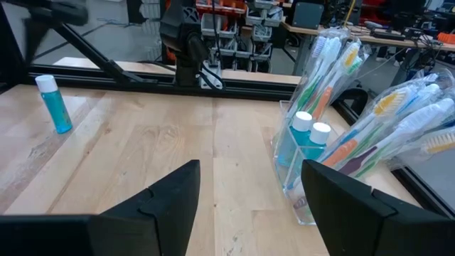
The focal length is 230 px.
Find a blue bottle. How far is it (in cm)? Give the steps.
Position in the image: (51, 95)
Edges: (42, 75), (66, 131)
Span in pixels = √((66 - 42)² + (131 - 75)²) = 61 px
True span ≈ 9.2 cm
Depth = focal length × true span / span in pixels = 230 × 9.2 / 61 = 34.7 cm
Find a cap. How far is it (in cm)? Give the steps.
Position in the image: (45, 80)
Edges: (43, 75), (50, 92)
Span in pixels = √((50 - 43)² + (92 - 75)²) = 18 px
True span ≈ 2.6 cm
Depth = focal length × true span / span in pixels = 230 × 2.6 / 18 = 33.2 cm
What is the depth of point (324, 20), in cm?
212.7
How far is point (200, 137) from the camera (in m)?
0.406
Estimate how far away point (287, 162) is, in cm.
31.4
